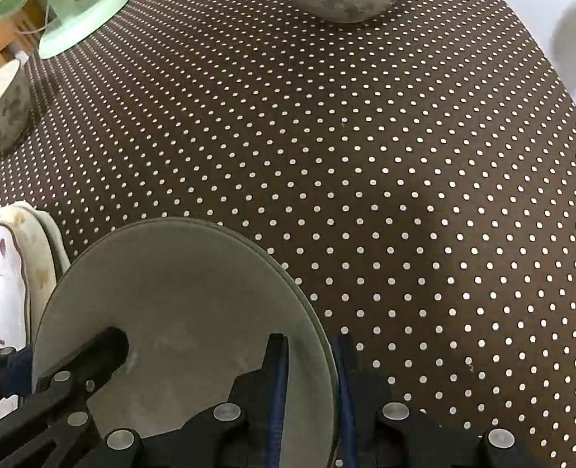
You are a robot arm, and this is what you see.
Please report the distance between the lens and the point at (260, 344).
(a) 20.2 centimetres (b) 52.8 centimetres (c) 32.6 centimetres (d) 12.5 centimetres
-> d
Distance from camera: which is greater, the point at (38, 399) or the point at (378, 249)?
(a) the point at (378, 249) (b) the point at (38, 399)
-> a
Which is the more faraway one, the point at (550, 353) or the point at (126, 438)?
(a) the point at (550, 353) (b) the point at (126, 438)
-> a
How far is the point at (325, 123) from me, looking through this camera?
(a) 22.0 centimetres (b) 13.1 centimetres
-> a
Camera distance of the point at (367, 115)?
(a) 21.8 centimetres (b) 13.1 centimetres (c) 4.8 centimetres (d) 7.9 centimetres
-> a
